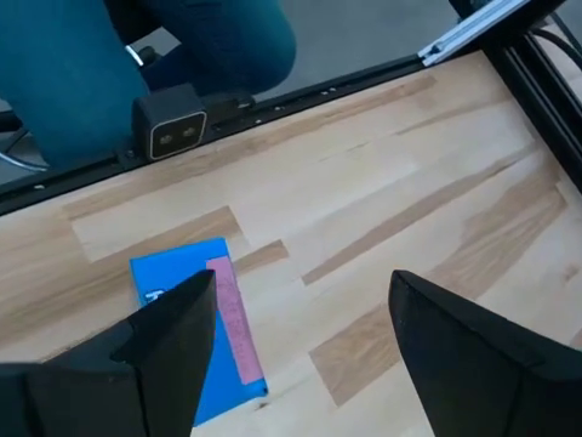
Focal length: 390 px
Operator: Horizontal alignment with the box at (221, 374) requires moving which way, left or right?
A. left
B. right
Robot: A.
Operator: What is the forward (approach-axis) distance from the jaw tips to the box at (221, 374)?
A. 0.052 meters
B. 0.031 meters
C. 0.019 meters
Robot: B.
